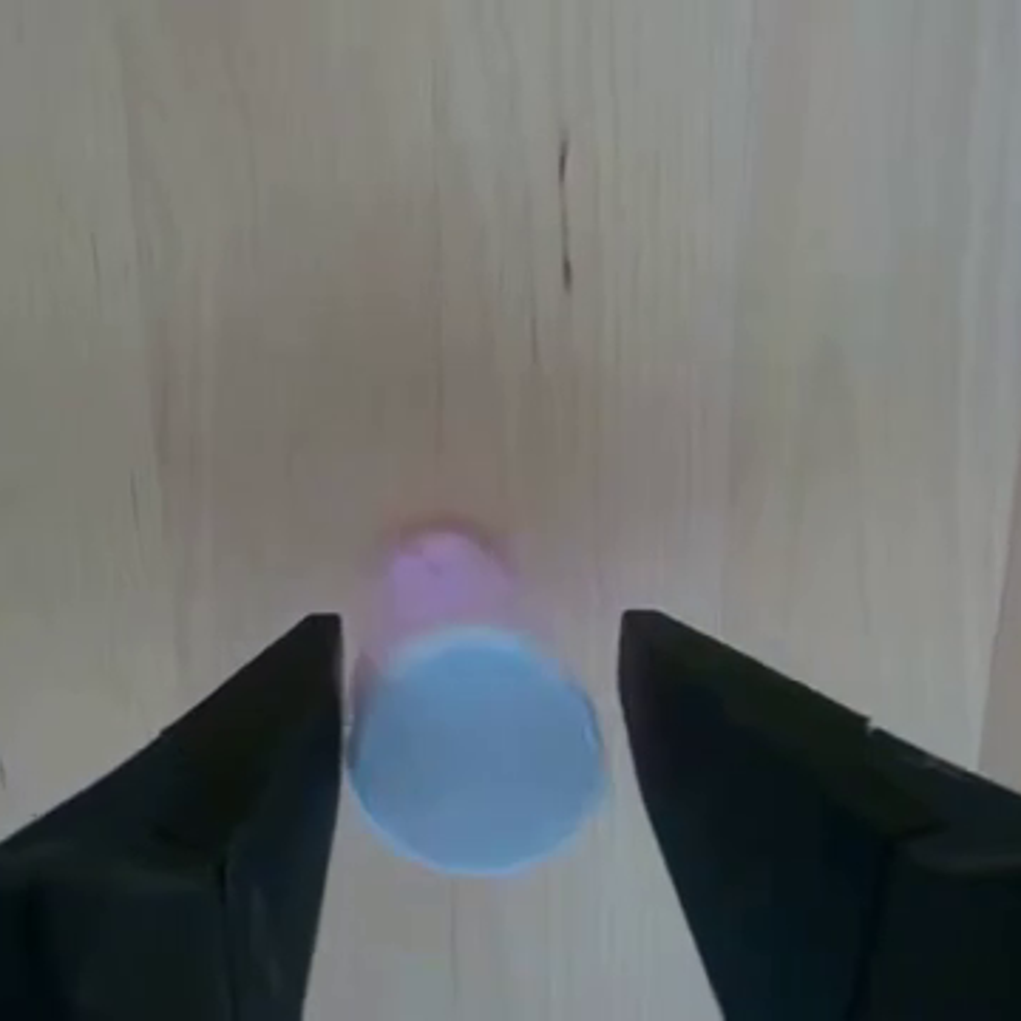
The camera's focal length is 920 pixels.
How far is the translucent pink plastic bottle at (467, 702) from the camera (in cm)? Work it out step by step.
Physical span ≈ 2.4 cm
Endpoints: (350, 771), (549, 655)
Span in the image = √((549 - 350)² + (771 - 655)²) = 230 px
Distance = focal length × physical span / span in the image = 920 × 2.4 / 230 = 9.6 cm
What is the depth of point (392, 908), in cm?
16.9
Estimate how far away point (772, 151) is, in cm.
13.7
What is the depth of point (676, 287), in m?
0.14
